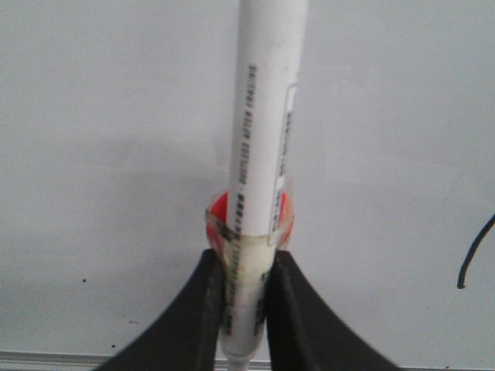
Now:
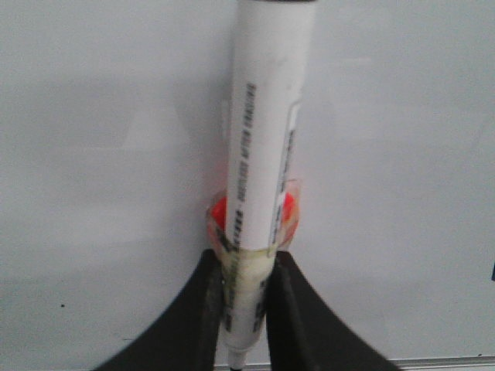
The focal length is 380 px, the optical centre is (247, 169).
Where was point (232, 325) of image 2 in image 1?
moved
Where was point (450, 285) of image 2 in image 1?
[424, 287]
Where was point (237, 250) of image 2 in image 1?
moved
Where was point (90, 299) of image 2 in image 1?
[115, 275]
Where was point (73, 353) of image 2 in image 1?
[83, 333]
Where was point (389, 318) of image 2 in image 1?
[371, 317]
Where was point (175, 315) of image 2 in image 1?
on the gripper
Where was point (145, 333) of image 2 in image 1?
on the gripper
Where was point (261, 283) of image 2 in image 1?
moved
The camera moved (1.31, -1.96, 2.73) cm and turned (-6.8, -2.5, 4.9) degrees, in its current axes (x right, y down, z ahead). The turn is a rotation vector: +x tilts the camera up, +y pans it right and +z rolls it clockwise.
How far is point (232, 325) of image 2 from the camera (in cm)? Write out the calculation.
Same point in image 1: it moved, so can't triangulate
Depth ≈ 10.8 cm
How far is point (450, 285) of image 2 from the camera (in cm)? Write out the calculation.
Same point in image 1: (424, 287)
Lens distortion: small
Without the rotation = (424, 287) rotated by (6.8, 2.5, -4.9) degrees = (447, 225)
Parallax in y = 225 − 285 = -60 px
Pixels from centre = 225 − 169 = 56 px
Depth = (focal length × move down − pixels from centre × move ahead) / parallax = (380 × (-1.96) − 56 × 2.73) / (-60) = (-744.8 − 152.88) / (-60) = -897.68 / (-60) = 15.0 cm
